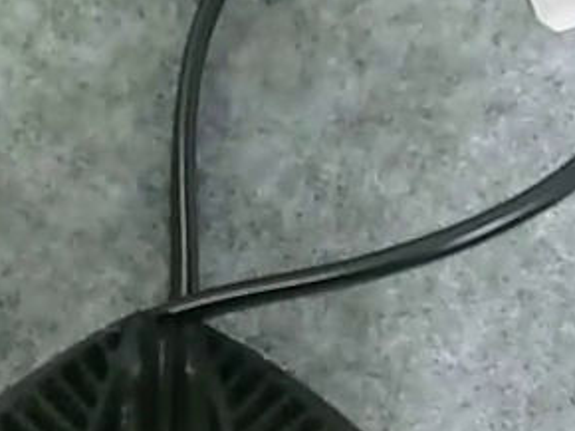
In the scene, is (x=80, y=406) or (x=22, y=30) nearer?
(x=80, y=406)

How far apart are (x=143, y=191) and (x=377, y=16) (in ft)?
0.156

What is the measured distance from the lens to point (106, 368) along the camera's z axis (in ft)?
0.376

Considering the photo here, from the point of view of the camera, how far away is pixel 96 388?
0.361ft

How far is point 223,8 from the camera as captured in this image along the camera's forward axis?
0.140 meters

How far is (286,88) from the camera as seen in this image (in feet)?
0.466

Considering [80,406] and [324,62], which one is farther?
[324,62]

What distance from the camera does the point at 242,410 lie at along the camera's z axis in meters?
0.109

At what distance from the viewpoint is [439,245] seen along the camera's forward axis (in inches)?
4.90

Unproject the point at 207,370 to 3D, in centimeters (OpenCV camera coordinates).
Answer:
(-1.0, 2.0, 11.5)

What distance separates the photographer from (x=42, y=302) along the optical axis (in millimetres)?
132

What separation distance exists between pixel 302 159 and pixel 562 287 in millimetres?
48

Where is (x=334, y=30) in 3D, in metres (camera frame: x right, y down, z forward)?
(0.007, -0.030, 0.144)

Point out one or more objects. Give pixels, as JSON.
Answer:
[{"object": "black cable", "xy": [183, 181]}]

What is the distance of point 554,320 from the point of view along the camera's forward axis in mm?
150
